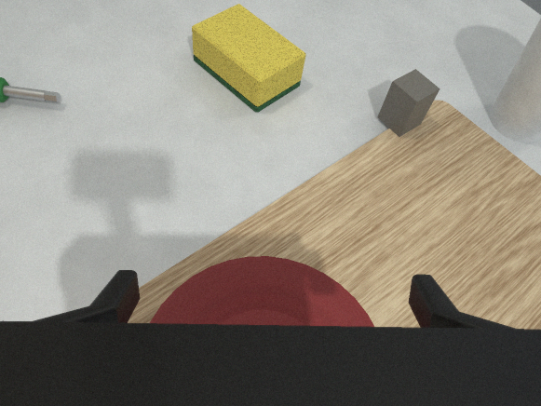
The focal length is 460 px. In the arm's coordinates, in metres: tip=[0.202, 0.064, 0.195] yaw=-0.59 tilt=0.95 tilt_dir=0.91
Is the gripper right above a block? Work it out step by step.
Block: at (408, 102)
Where the gripper would land, going straight down: (251, 371)
Offset right in the image ~ 0.115 m
Offset up in the image ~ 0.209 m
Image right, in the arm's axes = (cos(yaw), sin(yaw)) = (cos(-0.59), sin(-0.59)) = (0.831, -0.556)
Image up, in the arm's axes = (-sin(yaw), cos(yaw)) = (0.556, 0.831)
Move = offset right * image right + offset up * image up = 0.115 * (0.831, -0.556) + 0.209 * (0.556, 0.831) = (0.212, 0.110) m
Target = tip + move = (0.202, 0.064) + (0.212, 0.110) = (0.414, 0.174) m
Distance to move = sqrt(0.212**2 + 0.110**2) = 0.239 m
Lined up (within 0.02 m)? 0.239 >= 0.02, so no
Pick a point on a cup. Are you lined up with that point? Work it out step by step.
Cup: at (538, 80)
Where the gripper would land, going straight down: (251, 371)
Offset right in the image ~ 0.213 m
Offset up in the image ~ 0.220 m
Image right, in the arm's axes = (cos(yaw), sin(yaw)) = (cos(-0.59), sin(-0.59)) = (0.831, -0.556)
Image up, in the arm's axes = (-sin(yaw), cos(yaw)) = (0.556, 0.831)
Move = offset right * image right + offset up * image up = 0.213 * (0.831, -0.556) + 0.220 * (0.556, 0.831) = (0.299, 0.064) m
Target = tip + move = (0.202, 0.064) + (0.299, 0.064) = (0.501, 0.128) m
Distance to move = sqrt(0.299**2 + 0.064**2) = 0.306 m
Lined up (within 0.02 m)? 0.306 >= 0.02, so no
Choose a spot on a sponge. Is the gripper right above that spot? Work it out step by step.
Sponge: at (248, 57)
Where the gripper would land, going straight down: (251, 371)
Offset right in the image ~ -0.015 m
Offset up in the image ~ 0.246 m
Image right, in the arm's axes = (cos(yaw), sin(yaw)) = (cos(-0.59), sin(-0.59)) = (0.831, -0.556)
Image up, in the arm's axes = (-sin(yaw), cos(yaw)) = (0.556, 0.831)
Move = offset right * image right + offset up * image up = -0.015 * (0.831, -0.556) + 0.246 * (0.556, 0.831) = (0.124, 0.213) m
Target = tip + move = (0.202, 0.064) + (0.124, 0.213) = (0.326, 0.277) m
Distance to move = sqrt(0.124**2 + 0.213**2) = 0.246 m
Lined up (within 0.02 m)? 0.246 >= 0.02, so no
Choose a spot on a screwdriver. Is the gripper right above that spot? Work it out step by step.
Screwdriver: at (2, 91)
Where the gripper would land, going straight down: (251, 371)
Offset right in the image ~ -0.207 m
Offset up in the image ~ 0.207 m
Image right, in the arm's axes = (cos(yaw), sin(yaw)) = (cos(-0.59), sin(-0.59)) = (0.831, -0.556)
Image up, in the arm's axes = (-sin(yaw), cos(yaw)) = (0.556, 0.831)
Move = offset right * image right + offset up * image up = -0.207 * (0.831, -0.556) + 0.207 * (0.556, 0.831) = (-0.057, 0.287) m
Target = tip + move = (0.202, 0.064) + (-0.057, 0.287) = (0.145, 0.351) m
Distance to move = sqrt((-0.057)**2 + 0.287**2) = 0.293 m
Lined up (within 0.02 m)? 0.293 >= 0.02, so no
